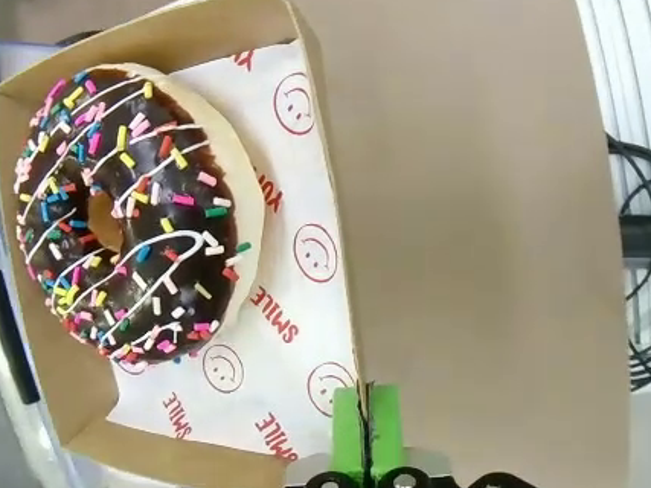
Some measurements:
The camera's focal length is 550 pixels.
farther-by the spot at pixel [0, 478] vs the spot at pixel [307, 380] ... 193 centimeters
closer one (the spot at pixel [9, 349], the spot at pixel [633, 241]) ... the spot at pixel [9, 349]
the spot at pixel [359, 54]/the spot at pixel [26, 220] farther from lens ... the spot at pixel [359, 54]
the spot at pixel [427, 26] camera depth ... 39 centimeters
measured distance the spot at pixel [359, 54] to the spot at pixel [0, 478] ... 260 centimeters
